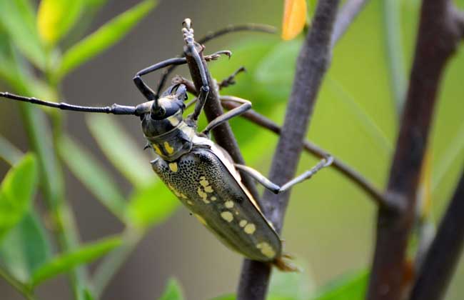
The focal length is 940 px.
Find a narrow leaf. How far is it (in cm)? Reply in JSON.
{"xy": [73, 259], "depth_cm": 24.4}
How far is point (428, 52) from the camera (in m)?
0.262
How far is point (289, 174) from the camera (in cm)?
22.6
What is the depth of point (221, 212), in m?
0.244
